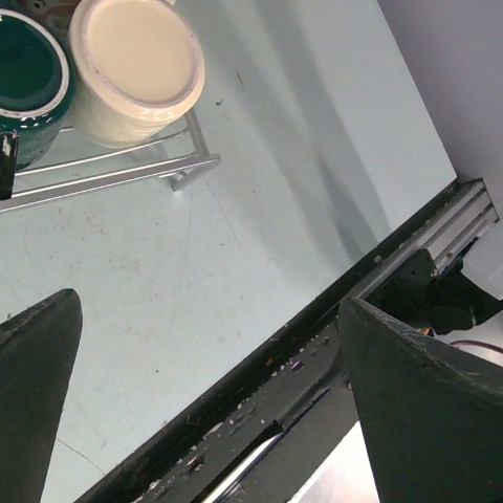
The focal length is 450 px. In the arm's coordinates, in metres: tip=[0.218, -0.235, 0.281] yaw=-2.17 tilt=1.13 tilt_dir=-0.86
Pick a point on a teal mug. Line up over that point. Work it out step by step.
Teal mug: pixel (1, 91)
Going straight down, the gripper lands at: (53, 325)
Gap right in the picture ~ -0.061 m
Gap up in the picture ~ 0.134 m
Picture right, in the arm's axes = (cos(yaw), sin(yaw)) = (cos(-2.17), sin(-2.17)) = (-0.564, -0.826)
Picture up, in the arm's axes = (-sin(yaw), cos(yaw)) = (0.826, -0.564)
Move = gap right * picture right + gap up * picture up = -0.061 * (-0.564, -0.826) + 0.134 * (0.826, -0.564) = (0.145, -0.025) m
New position = tip + move = (0.218, -0.235) + (0.145, -0.025) = (0.363, -0.260) m
Length of the move = sqrt(0.145**2 + (-0.025)**2) = 0.147 m
Already lined up (within 0.02 m)? 0.147 >= 0.02, so no
